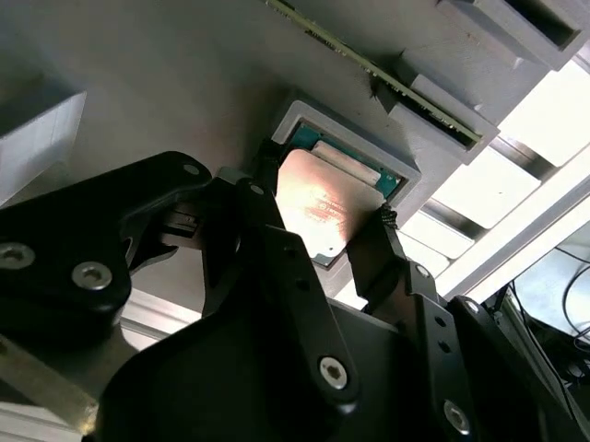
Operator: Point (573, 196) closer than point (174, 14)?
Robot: No
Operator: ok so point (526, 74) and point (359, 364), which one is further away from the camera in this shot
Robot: Point (526, 74)
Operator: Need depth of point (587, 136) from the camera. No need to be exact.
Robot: ~15 cm
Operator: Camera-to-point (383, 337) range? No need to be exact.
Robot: ~9 cm
